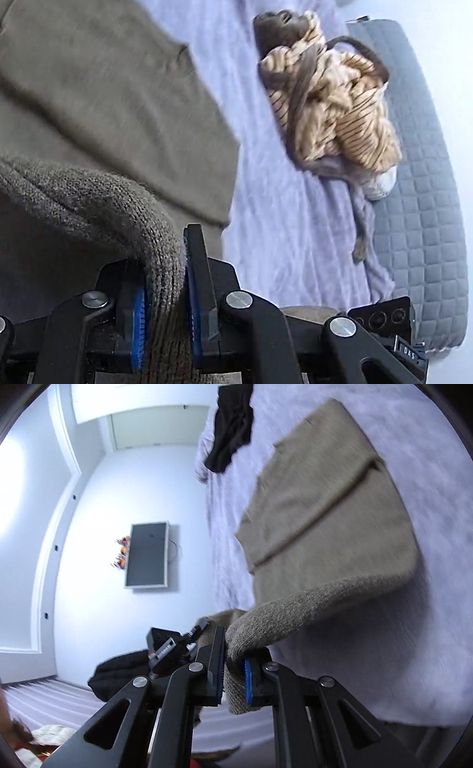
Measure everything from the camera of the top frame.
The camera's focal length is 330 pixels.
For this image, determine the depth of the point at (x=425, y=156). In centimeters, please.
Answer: Approximately 131.4 cm.
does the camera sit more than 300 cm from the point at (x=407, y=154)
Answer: No
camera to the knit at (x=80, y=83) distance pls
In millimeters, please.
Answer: It's roughly 286 mm from the lens.
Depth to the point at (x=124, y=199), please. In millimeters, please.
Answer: 92 mm or so.
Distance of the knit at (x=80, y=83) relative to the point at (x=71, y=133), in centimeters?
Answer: Approximately 5.6 cm.
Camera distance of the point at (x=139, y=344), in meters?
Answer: 0.070 m, roughly.
